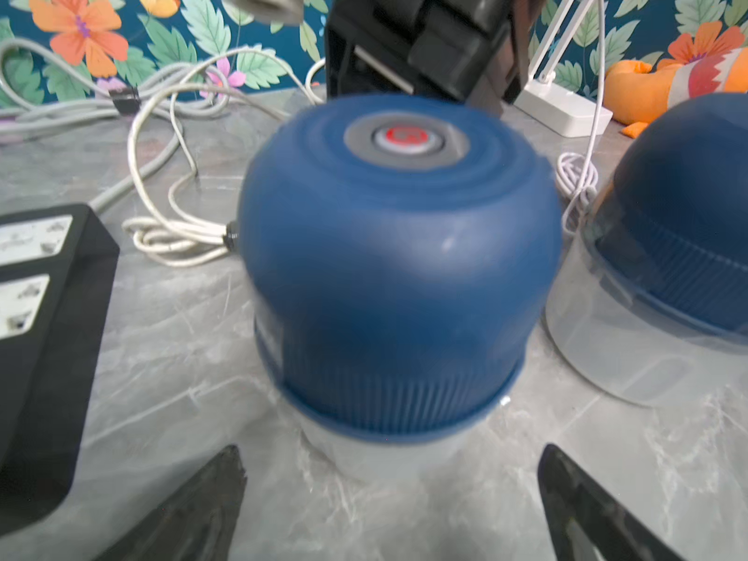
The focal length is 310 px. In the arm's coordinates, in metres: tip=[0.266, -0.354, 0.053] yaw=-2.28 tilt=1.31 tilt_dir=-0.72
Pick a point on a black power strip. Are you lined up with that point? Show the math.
Black power strip: pixel (42, 258)
Going straight down, the gripper lands at: (391, 504)
Offset right in the picture ~ -0.180 m
Offset up in the picture ~ 0.090 m
Picture right, in the arm's axes = (cos(yaw), sin(yaw)) = (cos(-2.28), sin(-2.28)) = (-0.651, -0.759)
Picture up, in the arm's axes = (-sin(yaw), cos(yaw)) = (0.759, -0.651)
Move = offset right * picture right + offset up * picture up = -0.180 * (-0.651, -0.759) + 0.090 * (0.759, -0.651) = (0.185, 0.078) m
New position = tip + move = (0.266, -0.354) + (0.185, 0.078) = (0.451, -0.276) m
Length of the move = sqrt(0.185**2 + 0.078**2) = 0.201 m
Lined up (within 0.02 m)? 0.201 >= 0.02, so no
